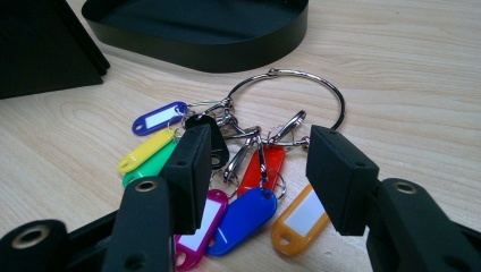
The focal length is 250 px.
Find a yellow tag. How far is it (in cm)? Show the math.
Position in the image: (162, 137)
Opposite edges: (119, 170), (172, 130)
Size in the image = √((172 - 119)² + (170 - 130)²) = 66 px
True size ≈ 4.5 cm
Distance from the camera = focal length · true size / size in the image = 250 · 4.5 / 66 = 17.0 cm
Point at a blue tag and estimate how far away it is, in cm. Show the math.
Position in the image: (251, 211)
Opposite edges: (214, 241), (273, 192)
Size in the image = √((273 - 214)² + (241 - 192)²) = 77 px
True size ≈ 4.0 cm
Distance from the camera = focal length · true size / size in the image = 250 · 4.0 / 77 = 13.0 cm
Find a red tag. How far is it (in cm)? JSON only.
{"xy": [275, 152], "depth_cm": 15.6}
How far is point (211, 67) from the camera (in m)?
0.225
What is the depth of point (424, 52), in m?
0.207
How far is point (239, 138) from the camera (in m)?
0.165
